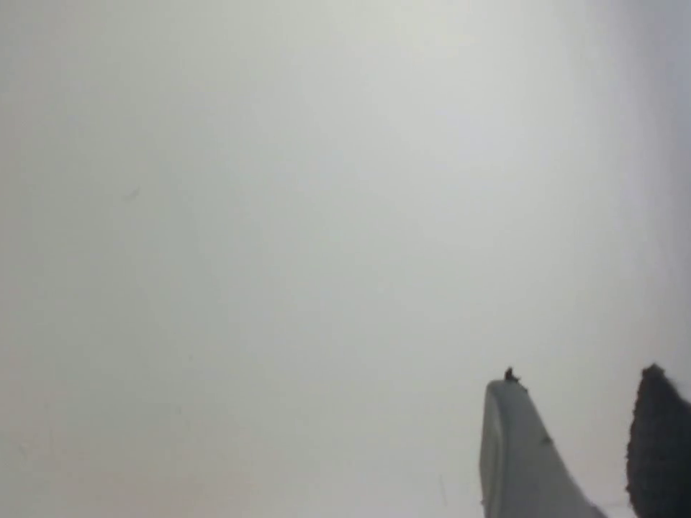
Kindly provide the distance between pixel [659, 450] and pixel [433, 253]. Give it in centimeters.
48.0cm
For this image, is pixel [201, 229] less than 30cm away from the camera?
no
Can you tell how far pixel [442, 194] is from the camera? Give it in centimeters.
58.3cm
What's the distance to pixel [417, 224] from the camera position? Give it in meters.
0.577m
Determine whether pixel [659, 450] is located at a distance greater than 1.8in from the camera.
yes
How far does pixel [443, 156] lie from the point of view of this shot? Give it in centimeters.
58.4cm
